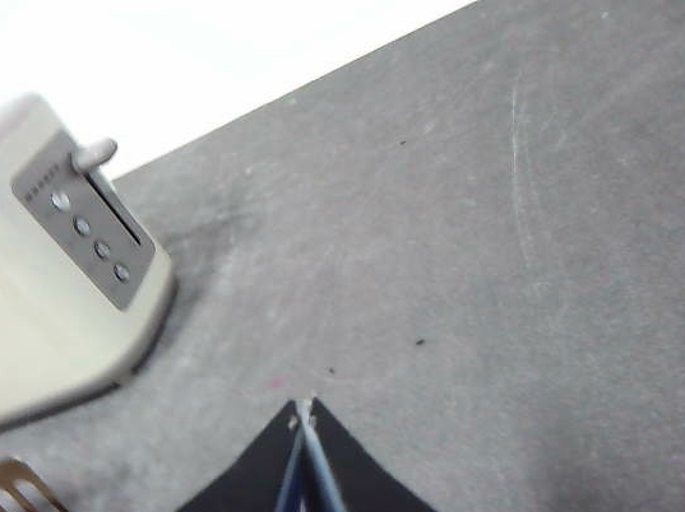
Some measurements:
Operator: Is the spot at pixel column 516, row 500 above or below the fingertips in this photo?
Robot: Below.
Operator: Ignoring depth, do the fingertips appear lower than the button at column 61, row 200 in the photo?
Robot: Yes.
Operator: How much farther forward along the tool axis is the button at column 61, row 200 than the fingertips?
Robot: 269 mm.
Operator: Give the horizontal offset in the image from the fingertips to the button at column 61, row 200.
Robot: 157 mm to the left.
